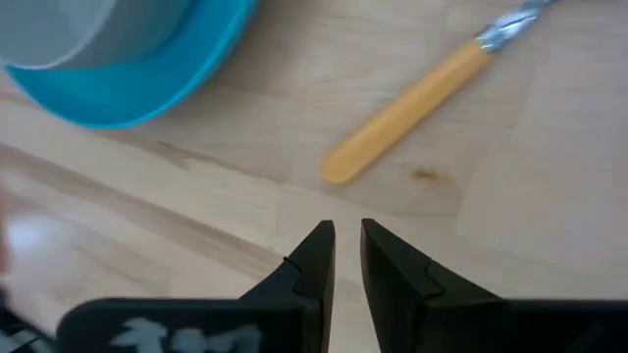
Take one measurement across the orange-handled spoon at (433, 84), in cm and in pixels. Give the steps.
Actual size ≈ 1.5 cm
Edges: (426, 75), (446, 100)
Size in the image = sqrt((446 - 426)^2 + (100 - 75)^2) = 32 px
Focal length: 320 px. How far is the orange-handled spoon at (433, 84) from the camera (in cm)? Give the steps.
Depth = focal length * actual size / size in the image = 320 * 1.5 / 32 = 15.0 cm
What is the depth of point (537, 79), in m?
0.138
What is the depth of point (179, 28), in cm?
18.3
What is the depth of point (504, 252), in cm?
15.5
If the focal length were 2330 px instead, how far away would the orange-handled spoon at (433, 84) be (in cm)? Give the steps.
Depth = focal length * actual size / size in the image = 2330 * 1.5 / 32 = 109.2 cm
